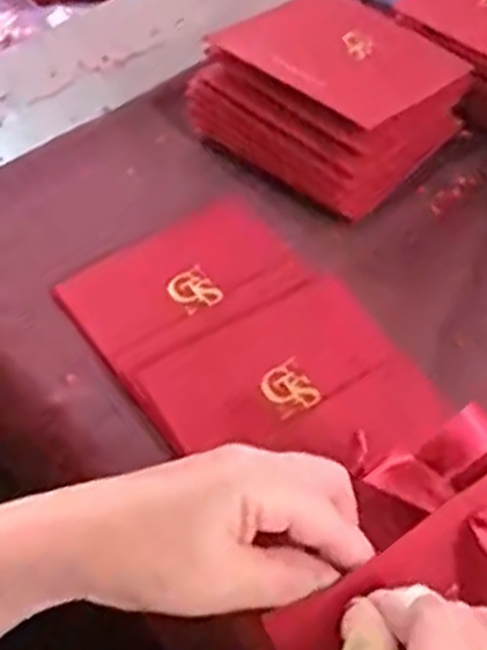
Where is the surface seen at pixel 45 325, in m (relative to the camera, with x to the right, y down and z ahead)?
(-0.122, 0.000, 0.565)

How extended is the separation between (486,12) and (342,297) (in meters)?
0.262

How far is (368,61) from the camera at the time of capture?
0.606m

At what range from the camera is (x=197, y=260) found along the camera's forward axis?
577 mm

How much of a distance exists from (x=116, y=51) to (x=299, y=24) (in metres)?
0.164

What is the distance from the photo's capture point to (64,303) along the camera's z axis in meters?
0.574

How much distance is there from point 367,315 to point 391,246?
2.64 inches

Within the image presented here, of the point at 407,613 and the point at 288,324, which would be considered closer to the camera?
the point at 407,613

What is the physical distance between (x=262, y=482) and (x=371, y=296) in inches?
9.45

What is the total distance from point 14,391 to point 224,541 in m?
0.224

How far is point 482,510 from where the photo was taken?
0.385 m

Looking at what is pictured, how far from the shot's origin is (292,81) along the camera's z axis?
0.582 metres

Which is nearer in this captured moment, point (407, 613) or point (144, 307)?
point (407, 613)

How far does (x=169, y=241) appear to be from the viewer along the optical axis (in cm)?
59.3

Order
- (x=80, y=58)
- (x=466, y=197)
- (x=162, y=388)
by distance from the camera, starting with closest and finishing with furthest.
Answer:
1. (x=162, y=388)
2. (x=466, y=197)
3. (x=80, y=58)

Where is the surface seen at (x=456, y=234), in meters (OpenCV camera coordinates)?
(0.147, -0.062, 0.606)

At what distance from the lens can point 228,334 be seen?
53.8cm

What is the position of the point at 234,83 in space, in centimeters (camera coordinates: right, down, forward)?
(-0.6, -16.3, 59.5)

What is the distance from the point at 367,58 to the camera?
613 millimetres

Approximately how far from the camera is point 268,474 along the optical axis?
0.354m

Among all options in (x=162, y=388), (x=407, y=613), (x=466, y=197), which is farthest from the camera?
(x=466, y=197)

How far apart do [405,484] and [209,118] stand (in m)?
0.323

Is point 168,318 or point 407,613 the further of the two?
point 168,318
